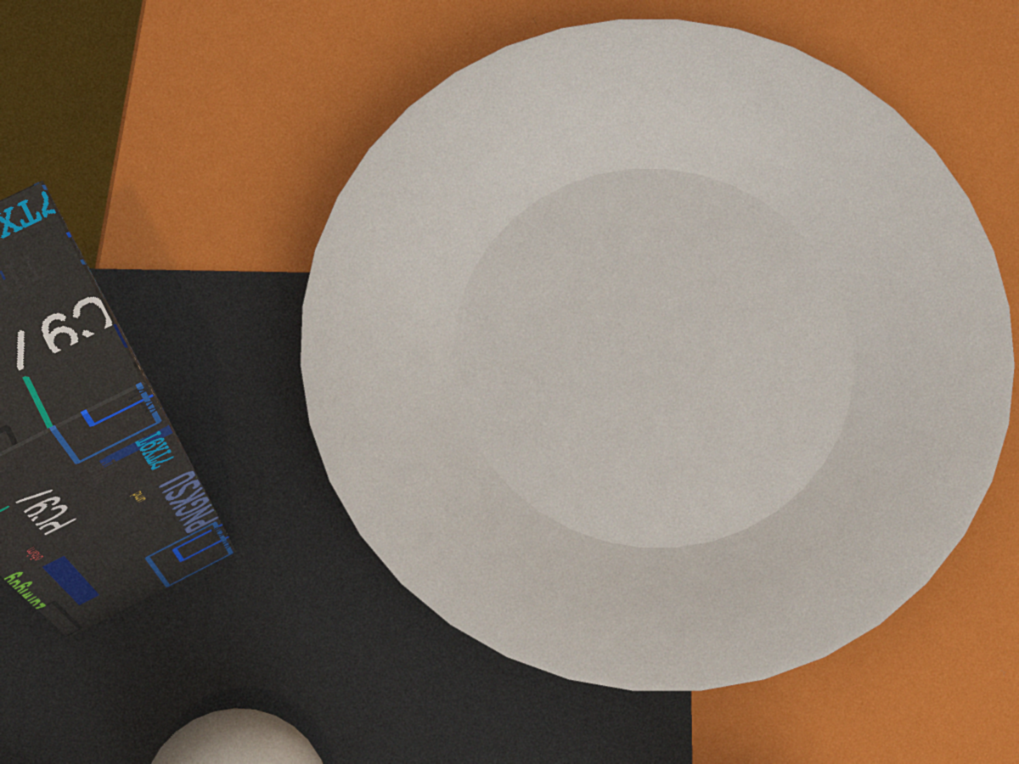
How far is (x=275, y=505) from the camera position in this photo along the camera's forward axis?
726 mm

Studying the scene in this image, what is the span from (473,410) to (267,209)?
117 millimetres

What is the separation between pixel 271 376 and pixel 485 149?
121mm

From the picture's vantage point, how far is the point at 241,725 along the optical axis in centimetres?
64.7

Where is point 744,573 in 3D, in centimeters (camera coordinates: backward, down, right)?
(-71.0, 7.0, 8.5)

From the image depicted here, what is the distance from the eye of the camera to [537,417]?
73.3cm

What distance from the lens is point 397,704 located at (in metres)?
0.703

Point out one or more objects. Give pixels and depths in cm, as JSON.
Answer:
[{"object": "plate", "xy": [657, 355], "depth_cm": 74.2}]

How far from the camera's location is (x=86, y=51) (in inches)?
64.19

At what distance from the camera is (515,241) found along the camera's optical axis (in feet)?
2.479

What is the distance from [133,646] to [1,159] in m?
0.974

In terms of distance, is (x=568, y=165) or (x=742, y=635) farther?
(x=568, y=165)

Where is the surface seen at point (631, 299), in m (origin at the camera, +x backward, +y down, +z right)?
(-0.749, -0.032, 0.047)

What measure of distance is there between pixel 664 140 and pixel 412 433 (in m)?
0.155

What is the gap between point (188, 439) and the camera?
0.734m

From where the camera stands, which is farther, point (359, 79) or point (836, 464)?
point (359, 79)

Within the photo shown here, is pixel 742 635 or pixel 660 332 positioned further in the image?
pixel 660 332

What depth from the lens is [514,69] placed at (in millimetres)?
761
